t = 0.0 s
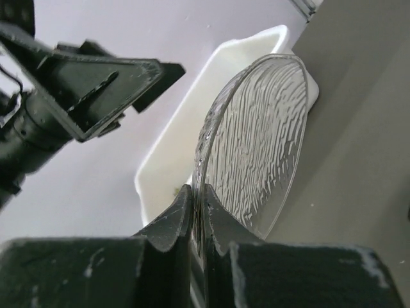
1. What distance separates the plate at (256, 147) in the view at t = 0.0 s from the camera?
The plate at (256, 147) in the view at t = 0.0 s is at a depth of 18.6 cm.
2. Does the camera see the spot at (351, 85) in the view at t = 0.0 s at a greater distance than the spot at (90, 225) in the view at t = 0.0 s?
no
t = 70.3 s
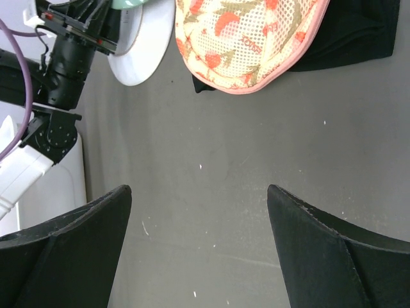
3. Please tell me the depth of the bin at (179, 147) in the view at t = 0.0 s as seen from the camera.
From where the picture was taken, the bin at (179, 147) in the view at t = 0.0 s is about 67.5 cm away.
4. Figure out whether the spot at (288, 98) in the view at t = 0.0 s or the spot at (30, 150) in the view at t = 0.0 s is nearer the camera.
Comparing the spot at (30, 150) in the view at t = 0.0 s with the spot at (288, 98) in the view at t = 0.0 s, the nearer to the camera is the spot at (288, 98) in the view at t = 0.0 s.
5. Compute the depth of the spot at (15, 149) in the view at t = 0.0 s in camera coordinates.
The spot at (15, 149) in the view at t = 0.0 s lies at roughly 25.2 cm from the camera.
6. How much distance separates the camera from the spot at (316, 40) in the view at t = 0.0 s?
The depth of the spot at (316, 40) in the view at t = 0.0 s is 57.5 cm.
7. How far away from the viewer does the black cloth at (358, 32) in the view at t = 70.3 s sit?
The estimated depth of the black cloth at (358, 32) in the view at t = 70.3 s from the camera is 19.1 cm.
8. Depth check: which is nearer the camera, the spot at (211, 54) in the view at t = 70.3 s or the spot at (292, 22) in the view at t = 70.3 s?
Of the two, the spot at (211, 54) in the view at t = 70.3 s and the spot at (292, 22) in the view at t = 70.3 s, the one nearest the camera is the spot at (292, 22) in the view at t = 70.3 s.
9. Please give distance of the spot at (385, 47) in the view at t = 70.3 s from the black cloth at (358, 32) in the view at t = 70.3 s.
The distance from the spot at (385, 47) in the view at t = 70.3 s to the black cloth at (358, 32) in the view at t = 70.3 s is 2.5 cm.
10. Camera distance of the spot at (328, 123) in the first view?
The spot at (328, 123) in the first view appears at a camera distance of 42.5 cm.
